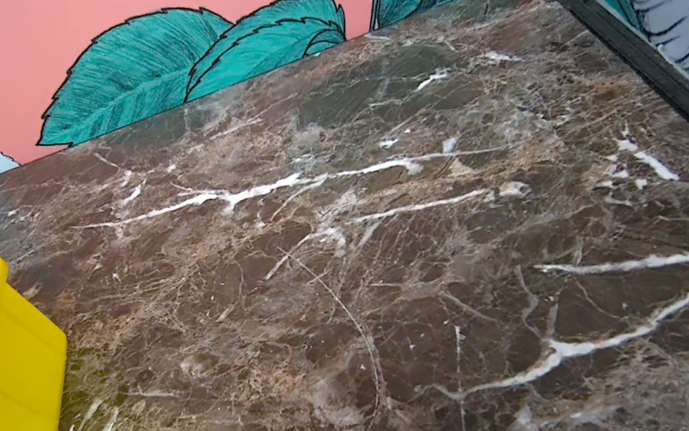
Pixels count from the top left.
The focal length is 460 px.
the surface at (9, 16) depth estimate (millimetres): 395
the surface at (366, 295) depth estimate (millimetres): 264
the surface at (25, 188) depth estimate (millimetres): 402
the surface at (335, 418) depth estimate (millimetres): 220
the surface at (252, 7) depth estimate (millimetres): 442
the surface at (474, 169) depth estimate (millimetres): 313
